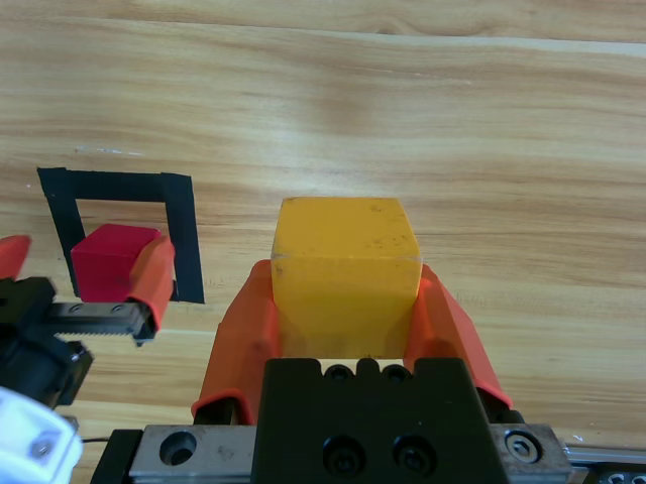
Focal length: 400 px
Camera's view: is leftward or rightward the way to push the yellow cube seen at (346, 261) so it ends up touching the red cube seen at (104, 257)?
(A) rightward
(B) leftward
Answer:
B
If the red cube seen at (104, 257) were turned to face away from the yellow cube seen at (346, 261), which way would it face in the image, left or right?
(A) right
(B) left
Answer:
B
Would the yellow cube seen at (346, 261) lead if the yellow cube seen at (346, 261) and the red cube seen at (104, 257) got reeled in toward the camera together?
(A) no
(B) yes
Answer:
B
